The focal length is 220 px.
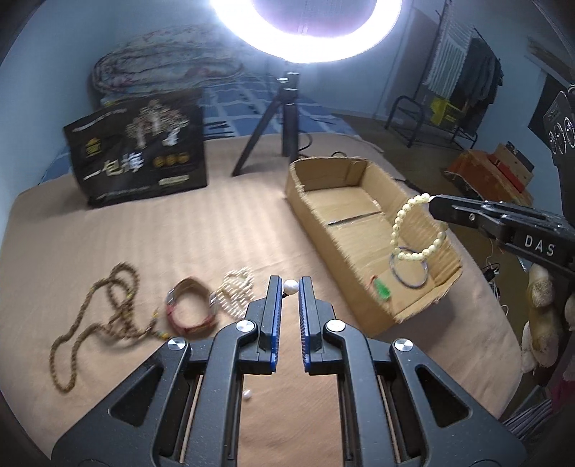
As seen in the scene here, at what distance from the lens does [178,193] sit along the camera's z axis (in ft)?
1.084

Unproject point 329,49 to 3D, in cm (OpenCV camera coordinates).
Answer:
(5.8, -24.8, 23.2)

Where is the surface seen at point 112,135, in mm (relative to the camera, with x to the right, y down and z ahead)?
(-262, -135, 231)

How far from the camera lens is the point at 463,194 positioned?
124.4 centimetres

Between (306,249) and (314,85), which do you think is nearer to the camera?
(306,249)

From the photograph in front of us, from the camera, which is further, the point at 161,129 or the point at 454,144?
the point at 454,144

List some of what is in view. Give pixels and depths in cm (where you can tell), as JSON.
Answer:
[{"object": "brown leather watch", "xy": [188, 305], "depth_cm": 21.6}, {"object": "dark ring", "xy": [409, 267]}, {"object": "white pearl strand", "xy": [237, 291]}, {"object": "open cardboard box", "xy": [305, 201], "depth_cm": 26.8}, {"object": "green pendant", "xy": [382, 289], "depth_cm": 25.7}, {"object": "brown bead necklace", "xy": [97, 319]}]

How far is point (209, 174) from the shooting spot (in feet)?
1.227

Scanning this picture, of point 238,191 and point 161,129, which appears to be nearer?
point 161,129

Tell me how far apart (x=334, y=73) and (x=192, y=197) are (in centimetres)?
172.6

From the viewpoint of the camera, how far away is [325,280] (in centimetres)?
26.8

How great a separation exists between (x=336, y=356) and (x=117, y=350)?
0.240 metres

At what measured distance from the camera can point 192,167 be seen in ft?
1.038

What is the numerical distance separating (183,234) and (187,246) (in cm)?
2.2

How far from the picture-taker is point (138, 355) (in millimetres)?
163

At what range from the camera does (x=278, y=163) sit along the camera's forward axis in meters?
0.430

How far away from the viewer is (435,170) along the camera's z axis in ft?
4.582

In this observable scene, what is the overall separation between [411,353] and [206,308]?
0.214 meters
